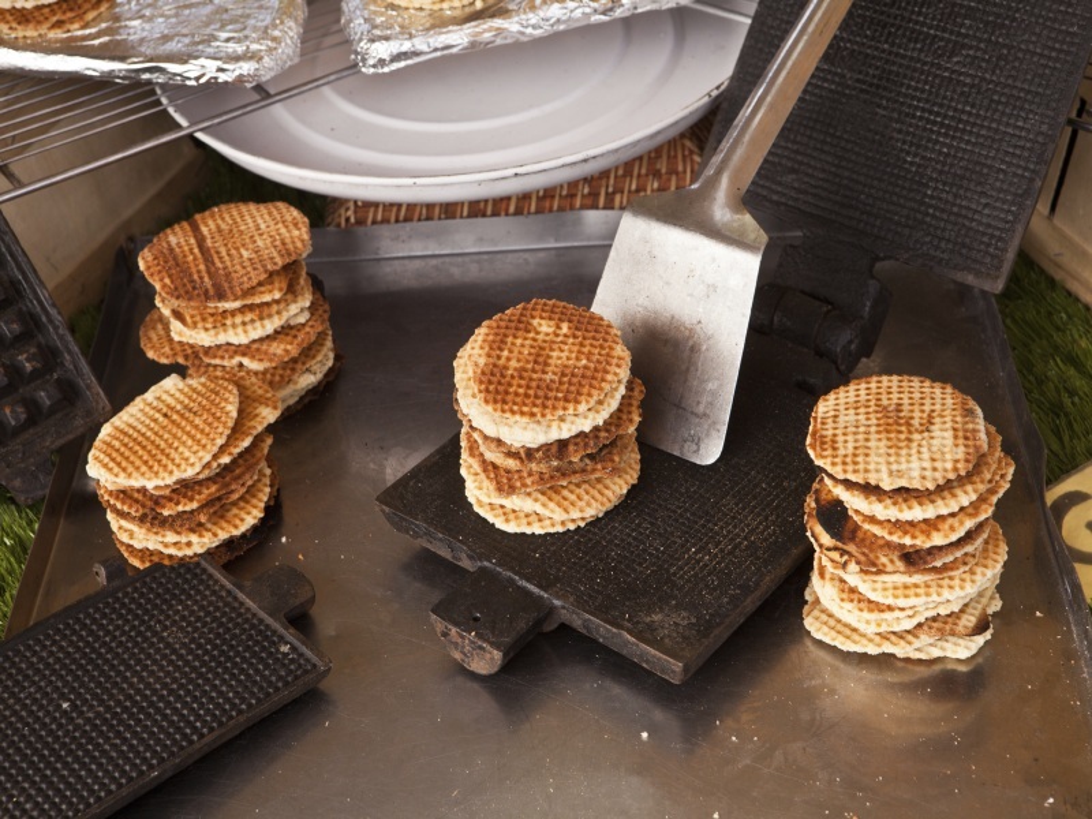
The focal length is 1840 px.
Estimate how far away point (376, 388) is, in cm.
106.6
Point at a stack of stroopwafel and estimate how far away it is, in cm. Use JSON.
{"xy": [905, 518], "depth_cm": 82.7}
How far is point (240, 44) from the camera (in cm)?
104.8
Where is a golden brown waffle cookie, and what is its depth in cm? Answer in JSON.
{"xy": [236, 352], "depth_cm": 99.9}
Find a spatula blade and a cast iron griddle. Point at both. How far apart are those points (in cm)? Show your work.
Spatula blade: pixel (681, 324), depth: about 94.3 cm
Cast iron griddle: pixel (636, 546), depth: about 91.6 cm
Gap across the image: about 11.5 cm
Depth gap = 94.3 - 91.6 = 2.7 cm
Total distance = sqrt(gap across the image^2 + depth gap^2) = sqrt(11.5^2 + 2.7^2) = 11.8 cm
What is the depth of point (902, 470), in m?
0.83
